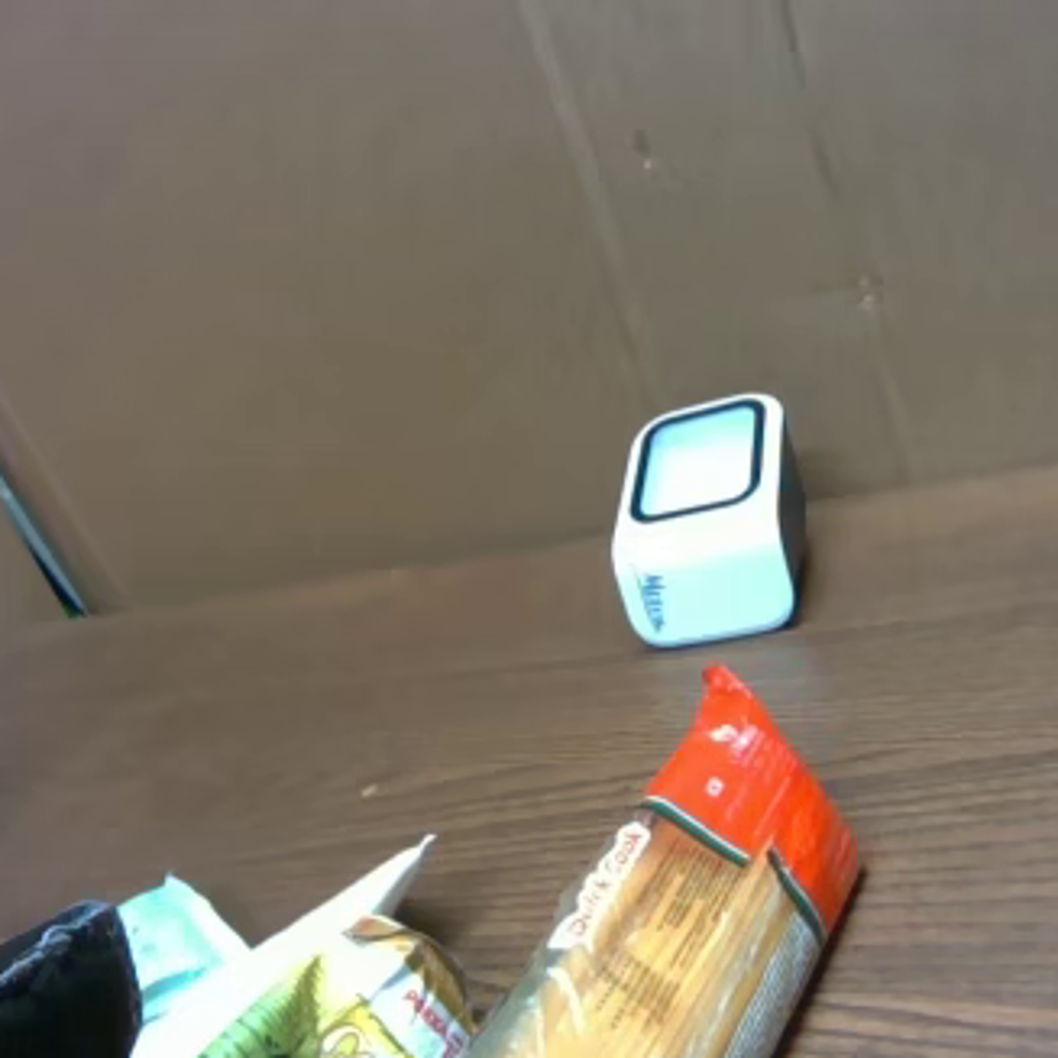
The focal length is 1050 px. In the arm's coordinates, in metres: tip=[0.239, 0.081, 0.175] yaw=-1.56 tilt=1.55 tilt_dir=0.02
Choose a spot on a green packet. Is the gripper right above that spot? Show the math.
Green packet: pixel (344, 1036)
Going straight down, the gripper lands: below the image
Offset right in the image ~ -0.149 m
Offset up in the image ~ 0.156 m
Image right, in the arm's axes = (cos(yaw), sin(yaw)) = (cos(-1.56), sin(-1.56)) = (0.011, -1.000)
Image up, in the arm's axes = (-sin(yaw), cos(yaw)) = (1.000, 0.011)
Move = offset right * image right + offset up * image up = -0.149 * (0.011, -1.000) + 0.156 * (1.000, 0.011) = (0.154, 0.151) m
New position = tip + move = (0.239, 0.081) + (0.154, 0.151) = (0.393, 0.232) m
Distance to move = sqrt(0.154**2 + 0.151**2) = 0.216 m
Lined up (within 0.02 m)? 0.216 >= 0.02, so no
